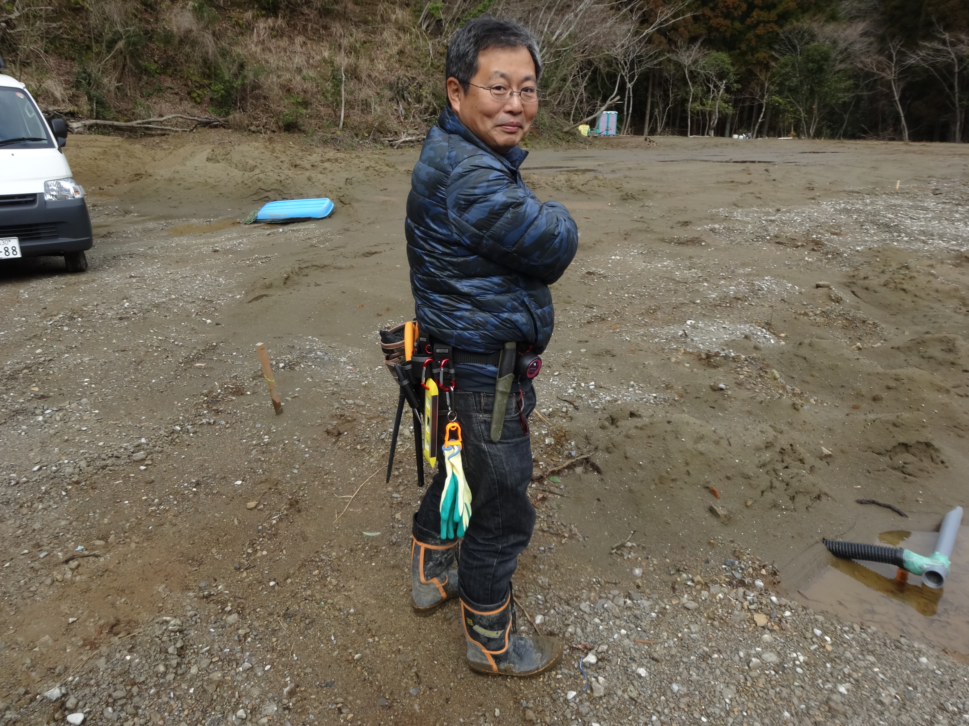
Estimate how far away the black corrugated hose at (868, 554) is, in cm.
255.7
